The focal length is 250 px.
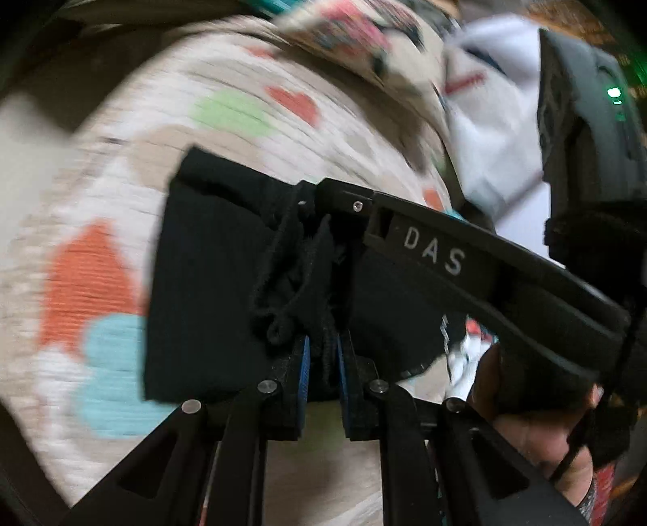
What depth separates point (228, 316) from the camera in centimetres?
14.8

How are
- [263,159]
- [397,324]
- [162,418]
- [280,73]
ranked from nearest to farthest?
[162,418], [263,159], [397,324], [280,73]

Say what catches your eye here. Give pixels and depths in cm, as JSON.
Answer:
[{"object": "quilt", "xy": [121, 227], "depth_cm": 12.6}, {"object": "black pants", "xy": [210, 283], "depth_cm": 15.0}]

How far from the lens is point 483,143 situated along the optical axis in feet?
1.458

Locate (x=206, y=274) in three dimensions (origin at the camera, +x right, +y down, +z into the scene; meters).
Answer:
(-0.077, 0.002, 0.150)

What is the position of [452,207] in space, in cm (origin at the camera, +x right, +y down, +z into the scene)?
(35.6, -17.8, 60.3)

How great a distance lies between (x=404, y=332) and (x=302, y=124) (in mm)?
285

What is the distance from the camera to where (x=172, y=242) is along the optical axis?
14.6 cm

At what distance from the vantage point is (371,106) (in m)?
0.397

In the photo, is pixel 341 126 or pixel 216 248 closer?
pixel 216 248

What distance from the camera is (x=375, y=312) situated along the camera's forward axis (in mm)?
237

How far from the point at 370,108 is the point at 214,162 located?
1.206 feet

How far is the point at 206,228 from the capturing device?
0.158 meters

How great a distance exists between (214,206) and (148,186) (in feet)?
0.189

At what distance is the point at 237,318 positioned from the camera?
0.491ft

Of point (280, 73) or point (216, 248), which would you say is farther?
point (280, 73)

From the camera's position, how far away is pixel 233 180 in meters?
0.168

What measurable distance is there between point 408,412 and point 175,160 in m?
0.219
